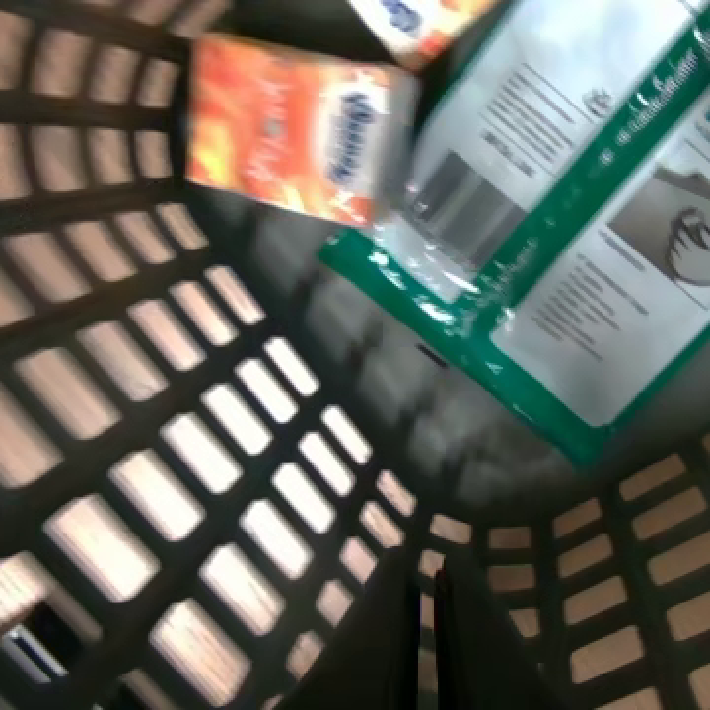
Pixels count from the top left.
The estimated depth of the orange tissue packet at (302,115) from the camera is 0.23 metres.
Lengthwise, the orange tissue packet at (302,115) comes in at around 0.08 metres.
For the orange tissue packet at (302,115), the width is 0.05 metres.
